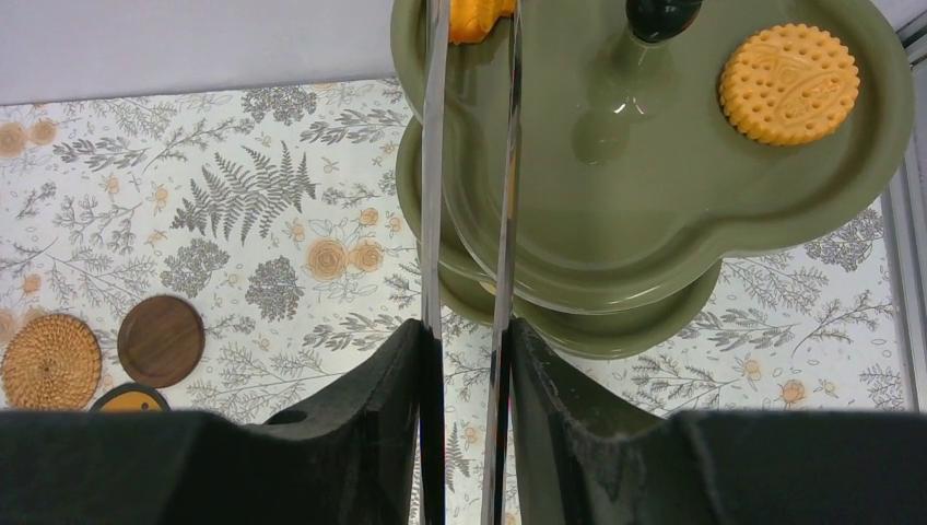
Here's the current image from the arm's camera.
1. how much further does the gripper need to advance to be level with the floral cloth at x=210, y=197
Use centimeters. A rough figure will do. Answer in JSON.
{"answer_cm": 28}
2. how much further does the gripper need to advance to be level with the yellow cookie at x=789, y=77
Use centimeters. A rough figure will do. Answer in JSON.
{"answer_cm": 9}
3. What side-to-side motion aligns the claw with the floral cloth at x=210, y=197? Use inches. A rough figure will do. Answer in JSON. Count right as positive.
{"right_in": -10}
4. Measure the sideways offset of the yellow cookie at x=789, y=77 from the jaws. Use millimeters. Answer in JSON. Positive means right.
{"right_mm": 123}
